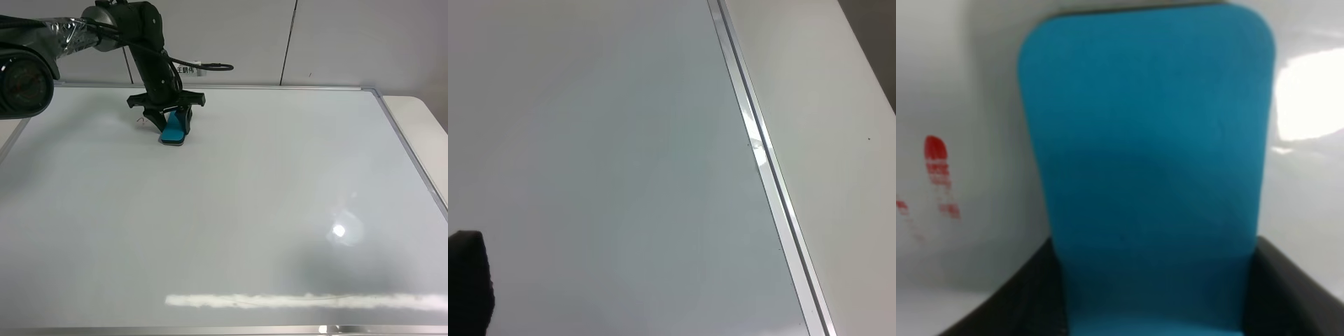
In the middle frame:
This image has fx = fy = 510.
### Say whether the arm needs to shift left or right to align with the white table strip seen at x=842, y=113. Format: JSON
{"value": "right"}

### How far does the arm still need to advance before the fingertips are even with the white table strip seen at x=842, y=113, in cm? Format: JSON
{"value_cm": 33.7}

